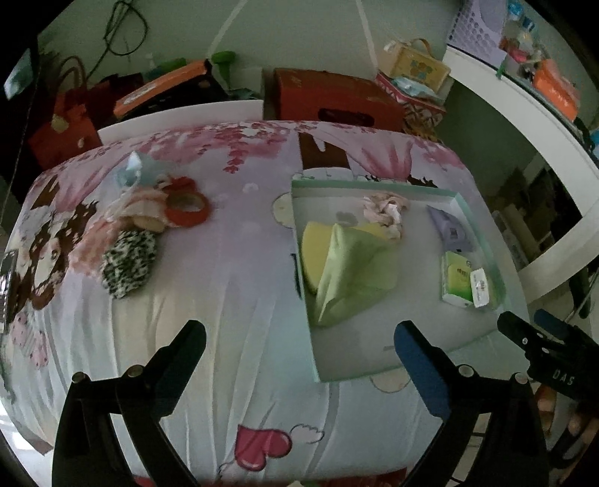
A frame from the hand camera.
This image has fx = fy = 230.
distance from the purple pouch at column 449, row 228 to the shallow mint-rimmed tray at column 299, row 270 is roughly 216 millimetres
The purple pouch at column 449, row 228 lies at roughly 263 millimetres from the camera.
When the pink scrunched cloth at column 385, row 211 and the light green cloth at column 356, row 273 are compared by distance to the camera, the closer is the light green cloth.
